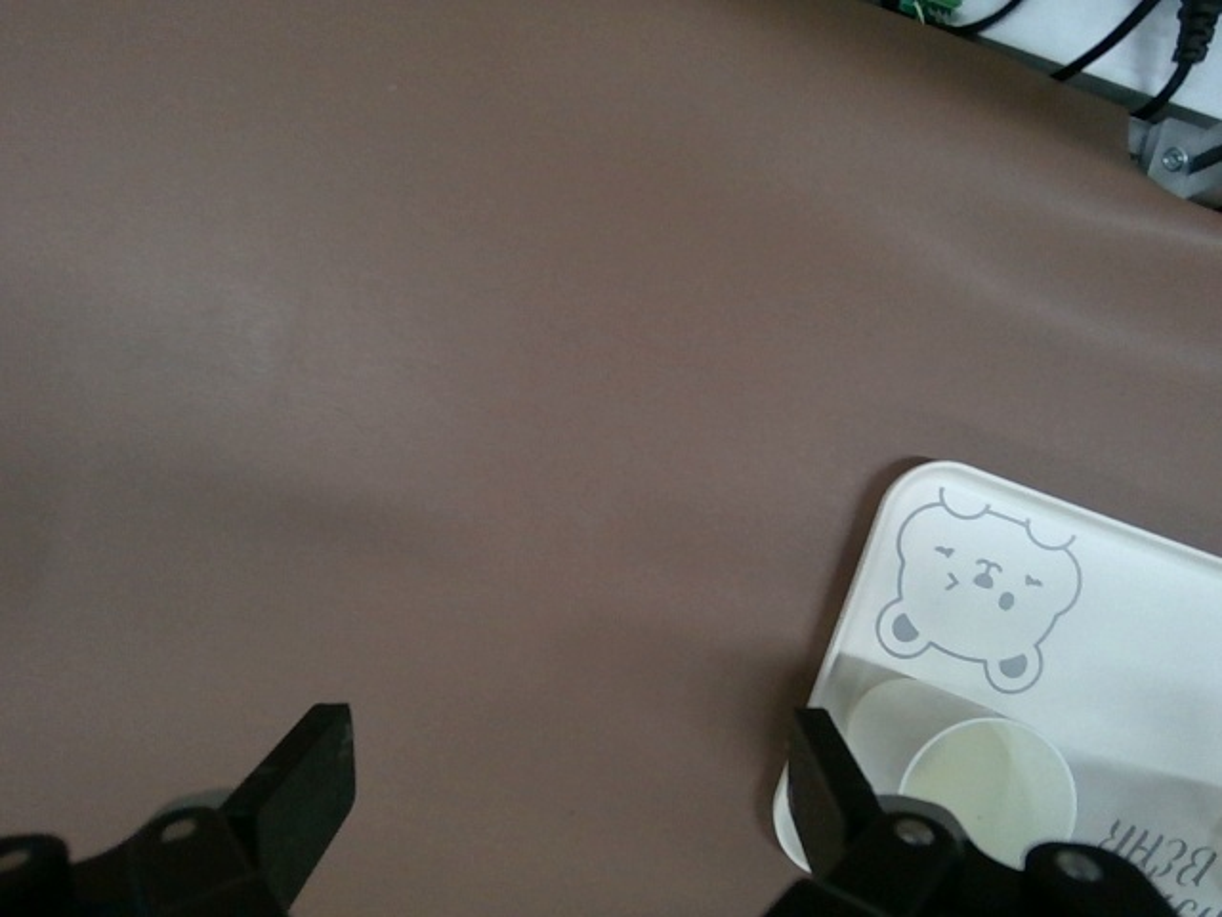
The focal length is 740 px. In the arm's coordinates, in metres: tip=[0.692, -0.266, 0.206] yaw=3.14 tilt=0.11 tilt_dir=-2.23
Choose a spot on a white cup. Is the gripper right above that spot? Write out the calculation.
White cup: pixel (930, 746)
Spot straight below the gripper: (570, 589)
Error right in the picture ≈ 0.148 m
Error up in the picture ≈ -0.057 m
Picture right, in the arm's axes = (cos(yaw), sin(yaw)) = (cos(3.14), sin(3.14)) = (-1.000, 0.002)
Picture up, in the arm's axes = (-sin(yaw), cos(yaw)) = (-0.002, -1.000)
Move = error right × picture right + error up × picture up = 0.148 × (-1.000, 0.002) + (-0.057) × (-0.002, -1.000) = (-0.148, 0.057) m
New position = tip + move = (0.692, -0.266) + (-0.148, 0.057) = (0.544, -0.209) m
Length of the move = √((-0.148)² + 0.057²) = 0.159 m
Lined up (within 0.02 m)? 0.159 ≥ 0.02, so no
